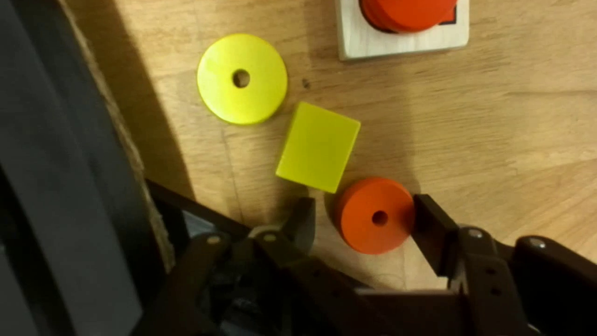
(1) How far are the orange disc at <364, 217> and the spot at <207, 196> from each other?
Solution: 2.8 inches.
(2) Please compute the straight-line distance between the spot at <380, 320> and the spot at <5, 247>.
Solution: 4.5 inches.
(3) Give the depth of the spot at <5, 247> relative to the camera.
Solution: 4.2 inches.
